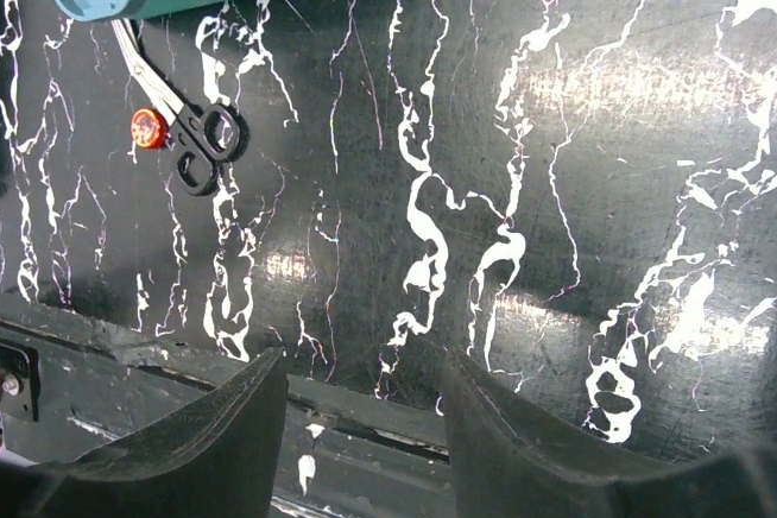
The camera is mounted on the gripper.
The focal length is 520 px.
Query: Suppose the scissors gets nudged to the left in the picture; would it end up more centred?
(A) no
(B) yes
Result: (A) no
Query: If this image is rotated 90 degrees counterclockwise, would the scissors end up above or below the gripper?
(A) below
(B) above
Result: (A) below
